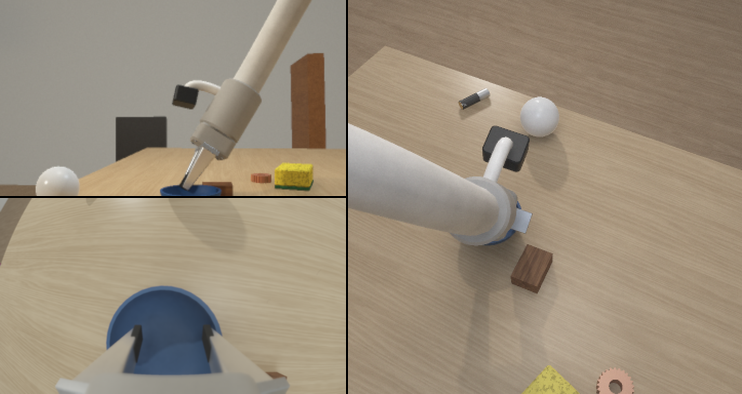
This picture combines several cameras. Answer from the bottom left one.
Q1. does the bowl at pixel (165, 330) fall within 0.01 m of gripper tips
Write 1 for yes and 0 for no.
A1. 0

